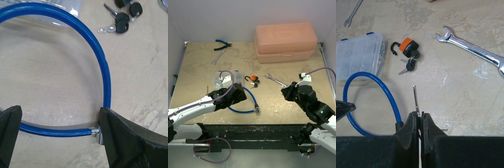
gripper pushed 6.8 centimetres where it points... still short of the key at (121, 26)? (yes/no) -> Yes
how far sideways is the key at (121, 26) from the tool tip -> Right 9.7 centimetres
